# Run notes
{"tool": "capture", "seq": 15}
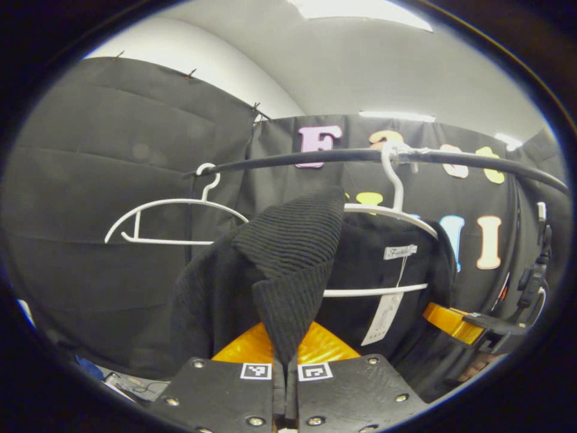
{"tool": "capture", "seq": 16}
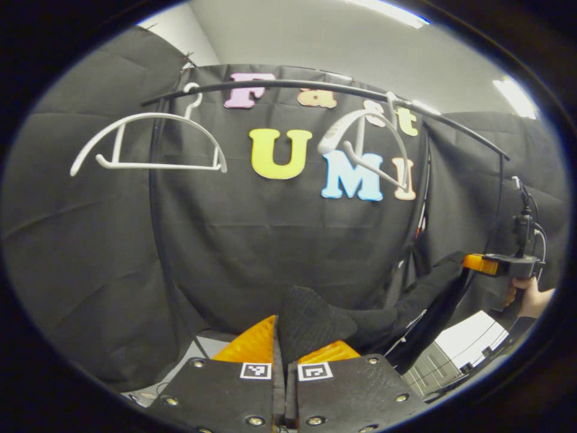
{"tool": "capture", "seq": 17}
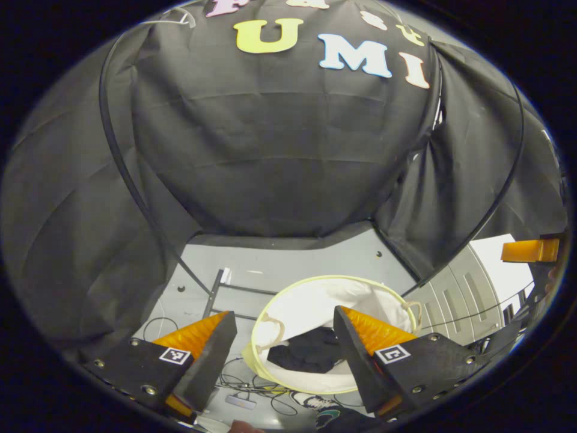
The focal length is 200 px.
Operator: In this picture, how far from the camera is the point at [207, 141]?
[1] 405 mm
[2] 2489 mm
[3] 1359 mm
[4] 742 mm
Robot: 4
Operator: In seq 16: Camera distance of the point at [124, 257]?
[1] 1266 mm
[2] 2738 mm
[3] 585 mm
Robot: 3
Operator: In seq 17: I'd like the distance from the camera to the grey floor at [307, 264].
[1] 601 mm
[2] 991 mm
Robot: 2
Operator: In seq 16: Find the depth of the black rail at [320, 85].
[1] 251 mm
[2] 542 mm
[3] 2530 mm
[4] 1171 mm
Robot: 1
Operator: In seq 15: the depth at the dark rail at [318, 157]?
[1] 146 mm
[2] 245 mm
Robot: 2
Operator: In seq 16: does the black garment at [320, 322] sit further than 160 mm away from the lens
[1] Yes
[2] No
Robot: 2
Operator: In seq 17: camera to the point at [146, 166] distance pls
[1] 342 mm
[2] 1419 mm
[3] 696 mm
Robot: 3
